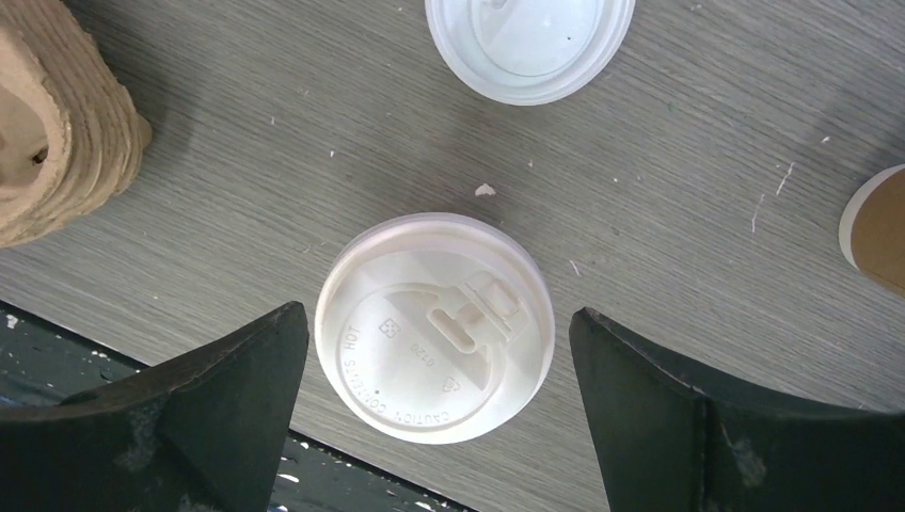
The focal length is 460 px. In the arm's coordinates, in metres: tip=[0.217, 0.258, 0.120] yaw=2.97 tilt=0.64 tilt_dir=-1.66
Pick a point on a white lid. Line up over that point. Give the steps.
White lid: pixel (433, 325)
Spot straight below the gripper: (439, 307)
Offset right in the image: about -0.002 m
Offset up in the image: about -0.007 m
Image right, in the arm's axes = (cos(yaw), sin(yaw)) = (cos(2.97), sin(2.97)) = (-0.985, 0.171)
Image up, in the arm's axes = (-sin(yaw), cos(yaw)) = (-0.171, -0.985)
Move = offset right * image right + offset up * image up = -0.002 * (-0.985, 0.171) + (-0.007) * (-0.171, -0.985) = (0.003, 0.007) m
New position = tip + move = (0.217, 0.258) + (0.003, 0.007) = (0.220, 0.265) m
Distance to move = sqrt(0.003^2 + 0.007^2) = 0.008 m
Lined up to begin with (within 0.02 m)? 0.008 < 0.02, so yes
